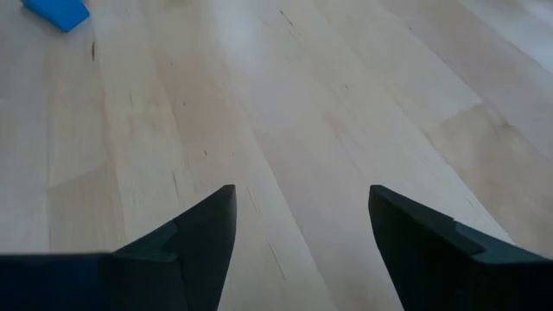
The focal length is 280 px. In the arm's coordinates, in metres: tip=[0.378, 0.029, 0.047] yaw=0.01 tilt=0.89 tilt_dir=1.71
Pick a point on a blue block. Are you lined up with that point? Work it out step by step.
Blue block: at (58, 15)
Where the gripper would land, going straight down: (310, 233)
Error right in the image ≈ -0.216 m
Error up in the image ≈ 0.199 m
Image right, in the arm's axes = (cos(yaw), sin(yaw)) = (cos(0.01), sin(0.01)) = (1.000, 0.010)
Image up, in the arm's axes = (-sin(yaw), cos(yaw)) = (-0.010, 1.000)
Move = error right × image right + error up × image up = -0.216 × (1.000, 0.010) + 0.199 × (-0.010, 1.000) = (-0.218, 0.197) m
Goal = tip + move = (0.378, 0.029) + (-0.218, 0.197) = (0.160, 0.226) m
Length of the move = √((-0.218)² + 0.197²) = 0.294 m
Lined up (within 0.02 m)? 0.294 ≥ 0.02, so no
